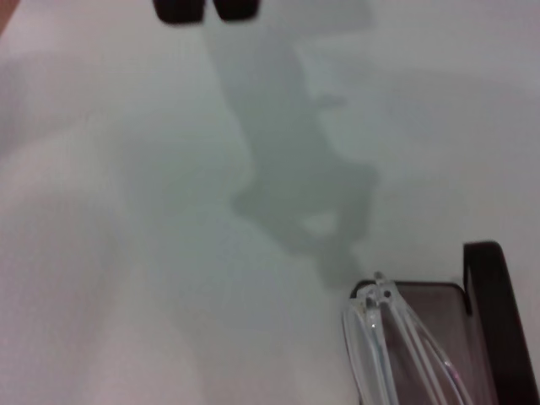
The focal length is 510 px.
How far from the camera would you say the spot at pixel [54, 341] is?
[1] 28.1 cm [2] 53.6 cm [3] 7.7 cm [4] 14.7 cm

[1]

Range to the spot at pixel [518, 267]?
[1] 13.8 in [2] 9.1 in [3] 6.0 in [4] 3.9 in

[1]

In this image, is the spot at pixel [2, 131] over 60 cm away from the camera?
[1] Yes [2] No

[2]

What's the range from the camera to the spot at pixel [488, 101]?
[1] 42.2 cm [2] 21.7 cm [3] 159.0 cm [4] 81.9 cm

[1]

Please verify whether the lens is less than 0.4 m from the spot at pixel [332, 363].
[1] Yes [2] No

[1]

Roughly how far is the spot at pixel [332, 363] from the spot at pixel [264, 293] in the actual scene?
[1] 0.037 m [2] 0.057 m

[2]

